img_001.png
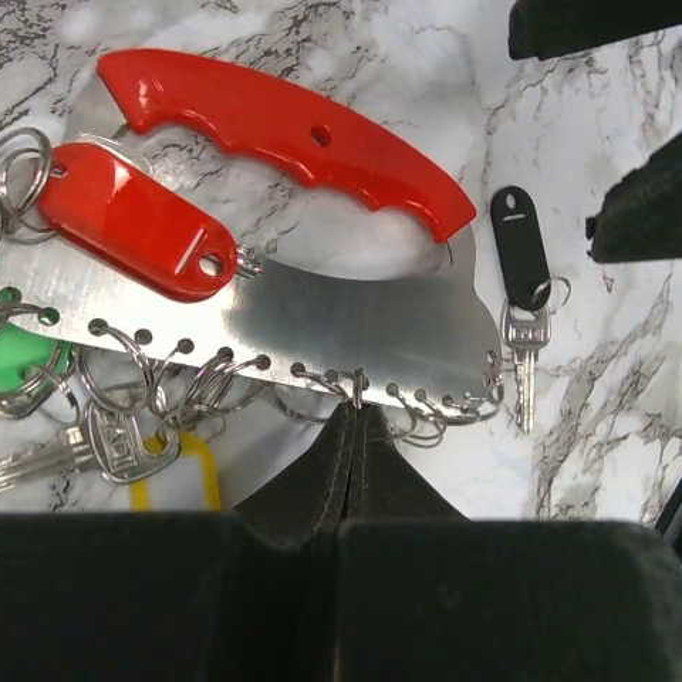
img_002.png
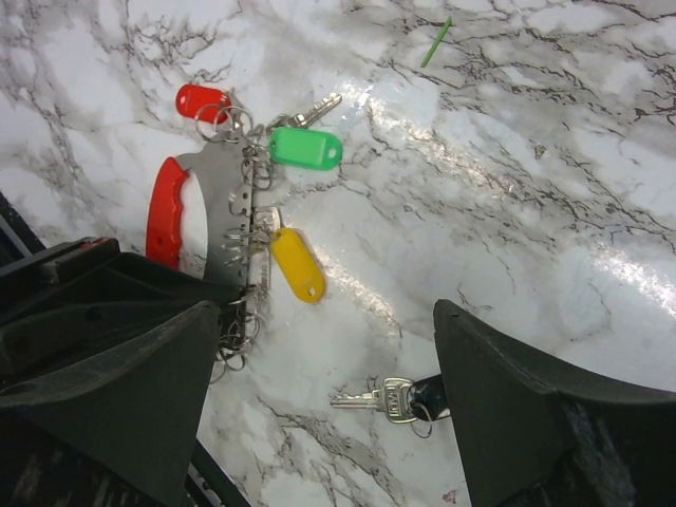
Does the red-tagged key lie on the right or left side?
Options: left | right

left

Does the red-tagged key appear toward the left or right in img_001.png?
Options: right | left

left

